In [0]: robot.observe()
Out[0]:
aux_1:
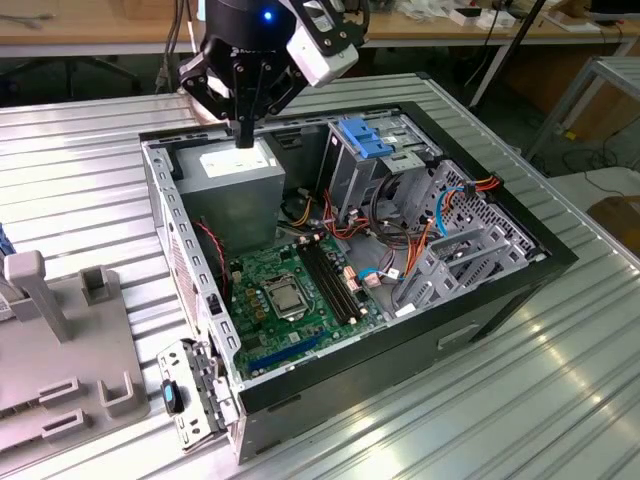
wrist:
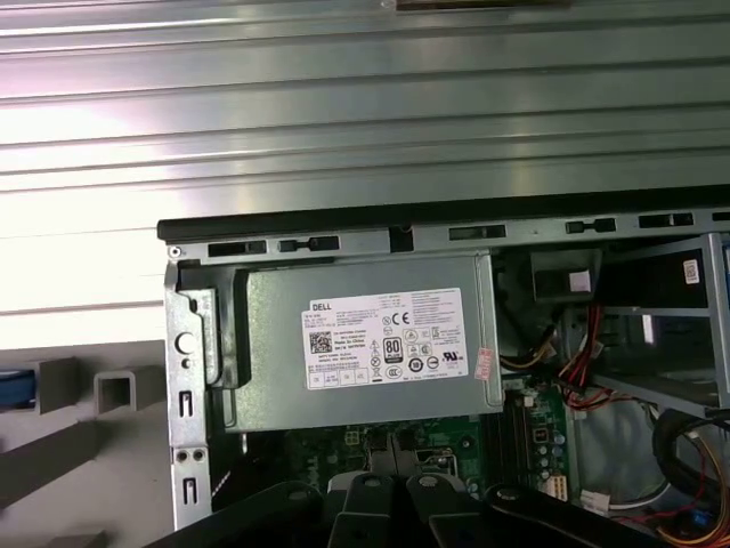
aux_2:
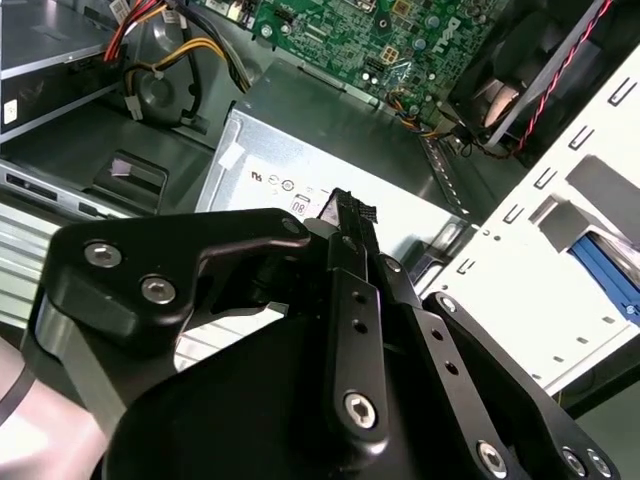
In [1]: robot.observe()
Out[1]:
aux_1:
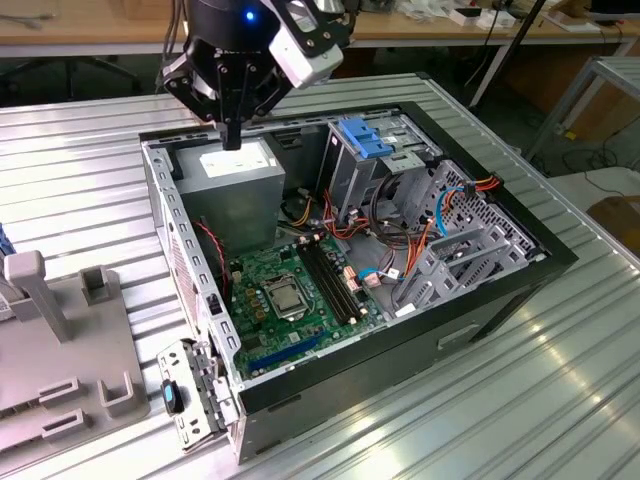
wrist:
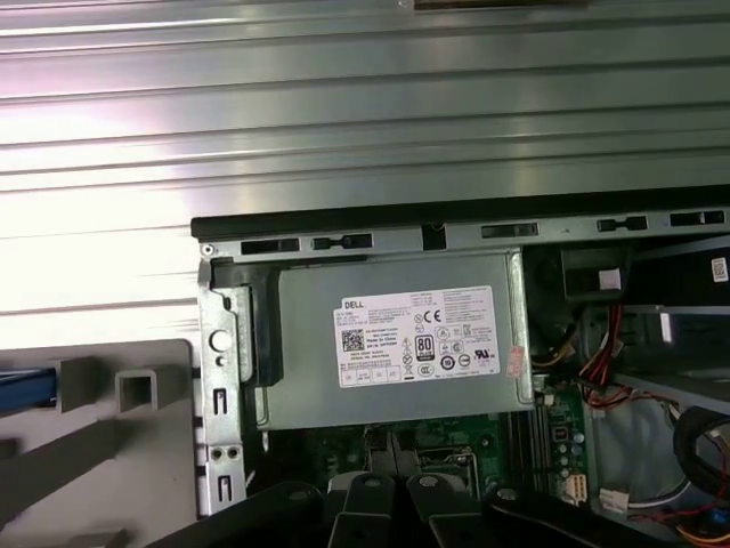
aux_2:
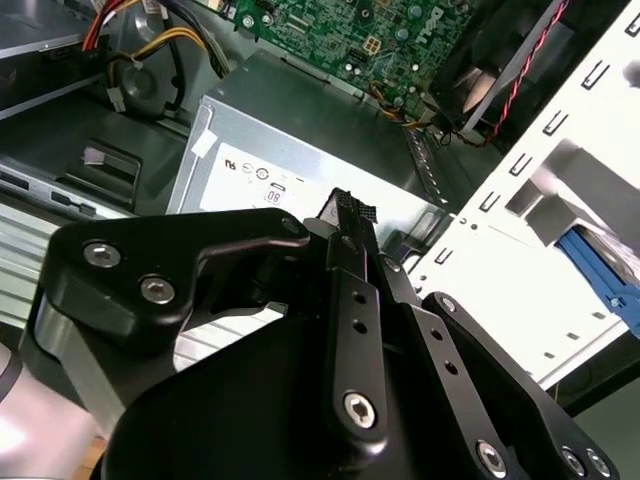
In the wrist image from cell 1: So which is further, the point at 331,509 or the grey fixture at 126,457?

The grey fixture at 126,457

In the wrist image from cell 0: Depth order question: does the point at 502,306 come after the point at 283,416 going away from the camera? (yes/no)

Yes

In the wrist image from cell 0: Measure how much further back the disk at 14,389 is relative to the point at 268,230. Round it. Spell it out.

Ten centimetres

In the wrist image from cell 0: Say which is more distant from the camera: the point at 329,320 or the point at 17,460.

The point at 17,460

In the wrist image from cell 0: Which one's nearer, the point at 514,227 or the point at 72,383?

The point at 514,227

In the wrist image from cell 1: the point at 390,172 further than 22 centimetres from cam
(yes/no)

Yes

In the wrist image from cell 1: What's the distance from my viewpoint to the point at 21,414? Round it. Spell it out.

Thirty-six centimetres

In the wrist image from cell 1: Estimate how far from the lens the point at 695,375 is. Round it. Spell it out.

Thirty-one centimetres

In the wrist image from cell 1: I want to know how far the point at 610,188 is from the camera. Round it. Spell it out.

Thirty-eight centimetres

